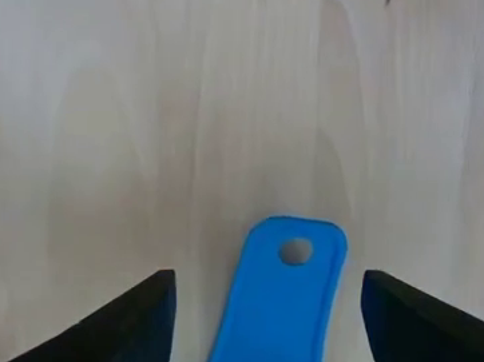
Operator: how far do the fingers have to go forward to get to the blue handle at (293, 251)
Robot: ~2.7 centimetres
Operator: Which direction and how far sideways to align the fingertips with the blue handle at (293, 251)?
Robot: 1.1 centimetres to the right
